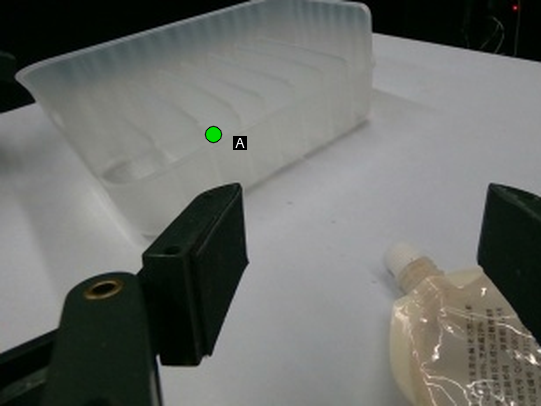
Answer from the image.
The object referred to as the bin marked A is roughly 25cm long.
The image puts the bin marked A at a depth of 23cm.
